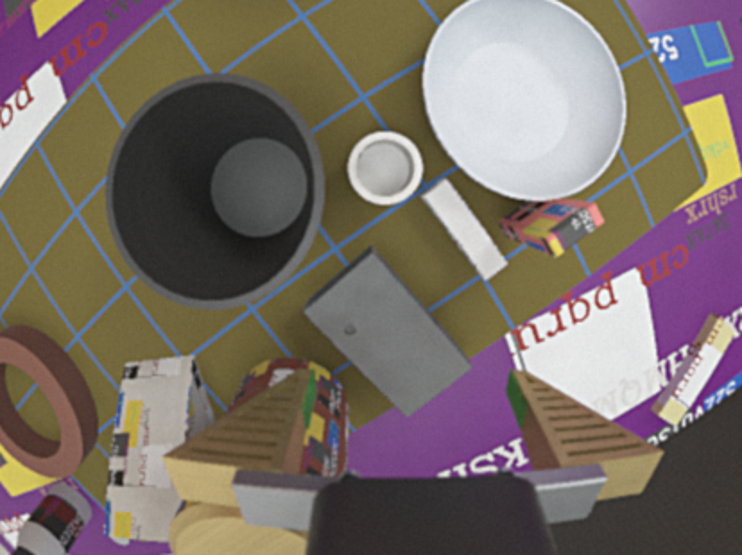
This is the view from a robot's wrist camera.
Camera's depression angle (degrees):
77°
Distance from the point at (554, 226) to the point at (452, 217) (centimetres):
6 centimetres
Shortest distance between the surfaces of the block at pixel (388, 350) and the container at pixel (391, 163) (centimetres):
2 centimetres
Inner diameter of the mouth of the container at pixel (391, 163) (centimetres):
3 centimetres
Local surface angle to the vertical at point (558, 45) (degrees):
48°
